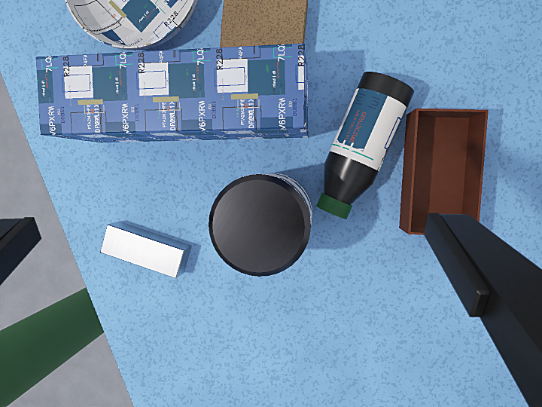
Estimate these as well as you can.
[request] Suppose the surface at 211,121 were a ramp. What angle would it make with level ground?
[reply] 0 deg.
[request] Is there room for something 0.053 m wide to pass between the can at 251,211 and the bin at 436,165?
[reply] Yes.
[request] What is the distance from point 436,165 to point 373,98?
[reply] 0.095 m.
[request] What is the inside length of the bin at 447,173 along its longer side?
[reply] 0.102 m.
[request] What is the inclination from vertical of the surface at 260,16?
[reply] 90 deg.
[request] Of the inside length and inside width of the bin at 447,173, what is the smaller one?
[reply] 0.053 m.
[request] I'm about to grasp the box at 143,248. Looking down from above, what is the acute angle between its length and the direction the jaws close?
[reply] 18 deg.
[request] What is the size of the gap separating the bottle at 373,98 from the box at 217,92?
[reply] 0.023 m.
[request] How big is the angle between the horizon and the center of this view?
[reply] 82 deg.
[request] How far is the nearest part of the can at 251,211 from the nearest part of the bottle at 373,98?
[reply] 0.004 m.
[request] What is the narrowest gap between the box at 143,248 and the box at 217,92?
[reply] 0.080 m.
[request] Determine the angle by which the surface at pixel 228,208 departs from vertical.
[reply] 90 deg.
